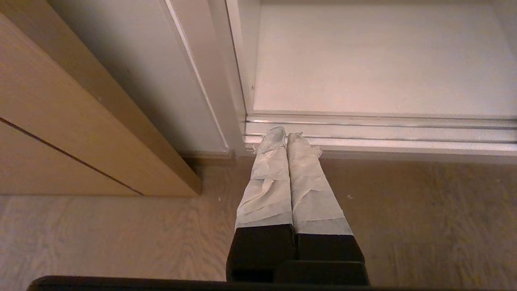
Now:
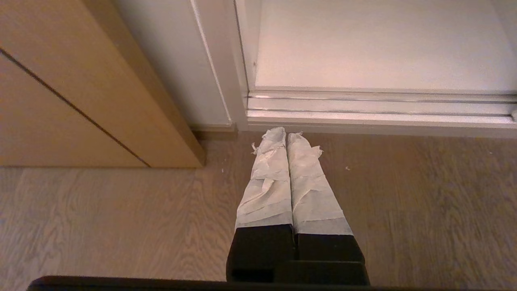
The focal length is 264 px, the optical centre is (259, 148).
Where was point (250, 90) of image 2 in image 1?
[248, 114]
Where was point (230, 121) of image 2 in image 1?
[227, 148]
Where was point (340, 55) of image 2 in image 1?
[341, 78]
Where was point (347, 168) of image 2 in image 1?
[349, 196]
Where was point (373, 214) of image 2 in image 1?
[376, 246]
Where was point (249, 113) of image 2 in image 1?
[246, 139]
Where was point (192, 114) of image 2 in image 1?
[187, 142]
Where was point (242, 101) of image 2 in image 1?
[239, 126]
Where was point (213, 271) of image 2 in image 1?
out of view
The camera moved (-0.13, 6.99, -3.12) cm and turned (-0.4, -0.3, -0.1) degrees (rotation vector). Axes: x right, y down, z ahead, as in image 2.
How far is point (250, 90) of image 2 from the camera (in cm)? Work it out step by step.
Same point in image 1: (248, 114)
Lens distortion: small
With the camera's turn undone = (248, 114) rotated by (0.4, 0.3, 0.1) degrees = (249, 112)
Shift in y = 112 - 90 = 22 px
Pixels from centre = 112 - 148 = -36 px
Depth = (focal length * move down - pixels from centre * move ahead) / shift = (264 * 6.99 - (-36) * (-3.12)) / 22 = (1845.36 - 112.32) / 22 = 1733.04 / 22 = 78.8 cm
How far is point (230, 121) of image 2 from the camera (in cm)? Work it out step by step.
Same point in image 1: (227, 148)
Lens distortion: small
With the camera's turn undone = (227, 148) rotated by (0.4, 0.3, 0.1) degrees = (228, 146)
Shift in y = 146 - 121 = 25 px
Pixels from centre = 146 - 148 = -2 px
Depth = (focal length * move down - pixels from centre * move ahead) / shift = (264 * 6.99 - (-2) * (-3.12)) / 25 = (1845.36 - 6.24) / 25 = 1839.12 / 25 = 73.6 cm
